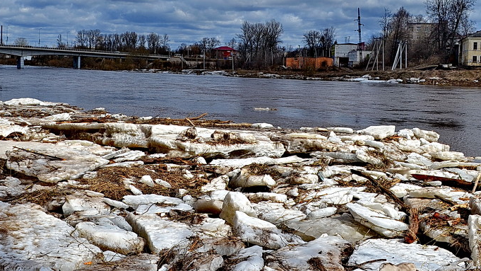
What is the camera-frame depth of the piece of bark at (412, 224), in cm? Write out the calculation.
Opposite edges: (414, 207), (409, 243)
Actual span across the view ≈ 29.2 cm
Apparent span = √((414 − 409)² + (243 − 207)²) = 36 px
Focal length ≈ 500 px
Depth = focal length × actual span ÷ apparent span = 500 × 29.2 ÷ 36 = 405.6 cm
